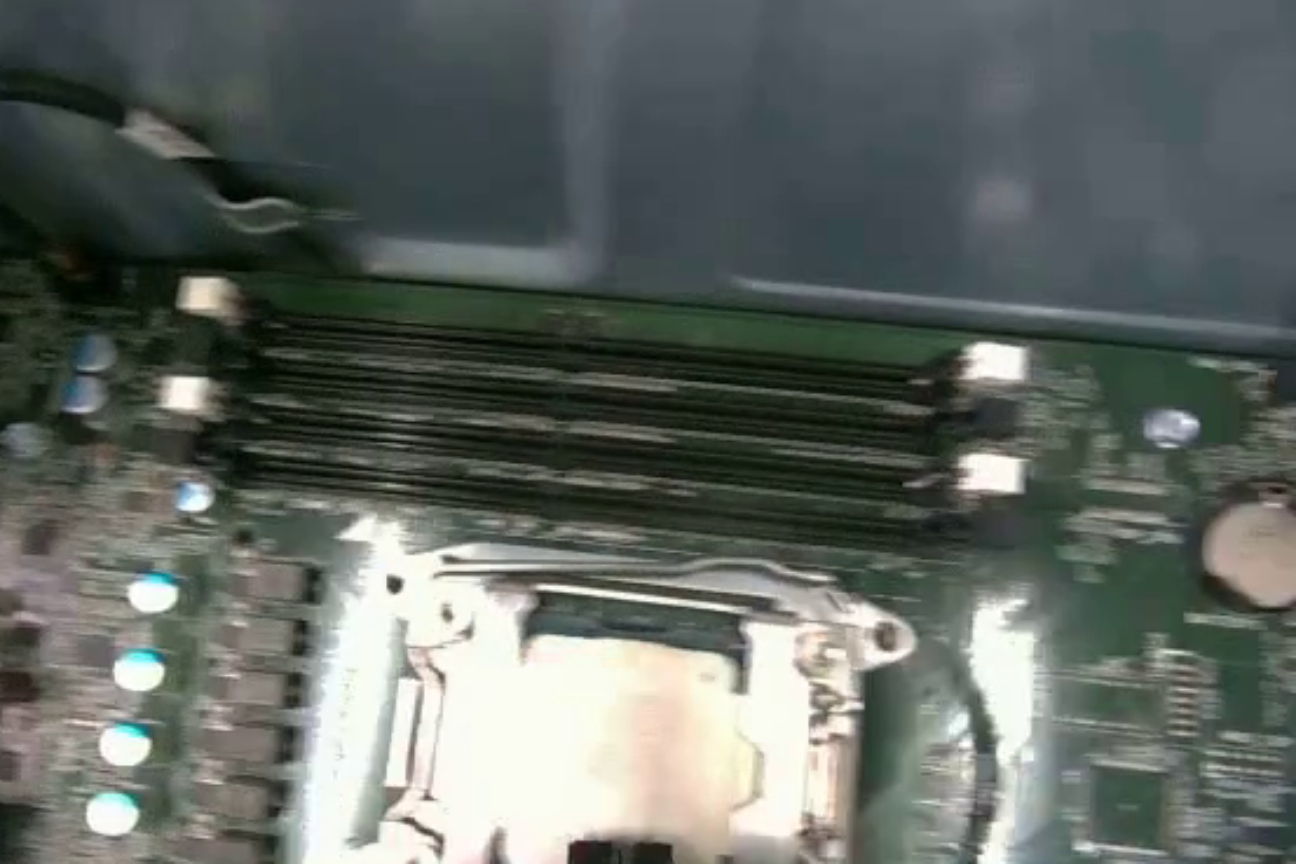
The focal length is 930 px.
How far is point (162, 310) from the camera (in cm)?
19.6
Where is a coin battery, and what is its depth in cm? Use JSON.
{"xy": [1257, 539], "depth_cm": 16.8}
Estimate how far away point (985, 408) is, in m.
0.164
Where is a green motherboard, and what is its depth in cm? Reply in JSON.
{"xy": [1151, 729], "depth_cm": 16.9}
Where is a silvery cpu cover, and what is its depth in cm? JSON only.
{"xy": [823, 684], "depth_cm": 16.8}
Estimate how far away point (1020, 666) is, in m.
0.172
